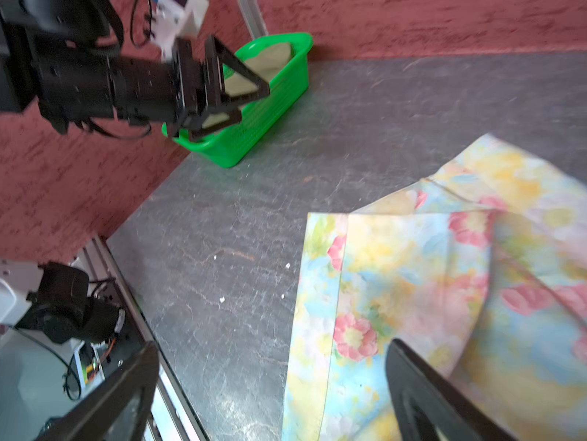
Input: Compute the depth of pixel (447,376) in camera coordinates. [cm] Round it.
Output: 24 cm
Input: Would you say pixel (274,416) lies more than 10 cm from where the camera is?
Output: yes
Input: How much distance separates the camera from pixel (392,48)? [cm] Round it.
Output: 59 cm
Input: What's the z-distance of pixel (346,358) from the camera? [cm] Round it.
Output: 26 cm
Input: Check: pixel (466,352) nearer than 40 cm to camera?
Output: yes
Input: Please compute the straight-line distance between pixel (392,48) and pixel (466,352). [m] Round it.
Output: 0.59 m
